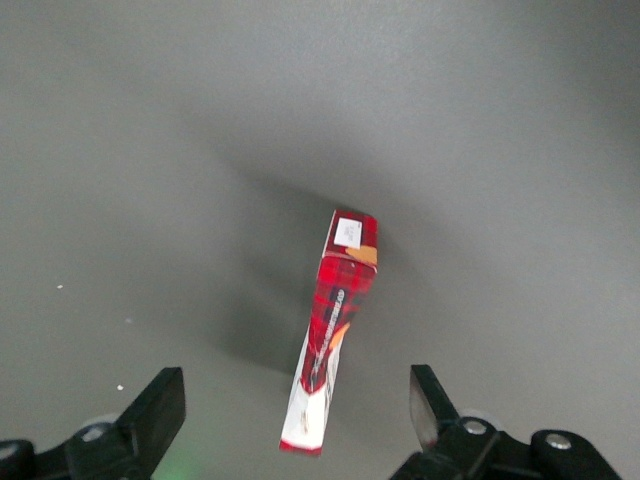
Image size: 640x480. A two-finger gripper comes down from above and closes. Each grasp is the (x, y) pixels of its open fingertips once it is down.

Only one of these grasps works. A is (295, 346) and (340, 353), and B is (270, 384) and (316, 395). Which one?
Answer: A

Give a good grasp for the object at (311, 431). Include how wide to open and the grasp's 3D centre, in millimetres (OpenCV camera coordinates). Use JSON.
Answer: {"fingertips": [[293, 347], [342, 358]], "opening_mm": 44, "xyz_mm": [-4, 94, 340]}

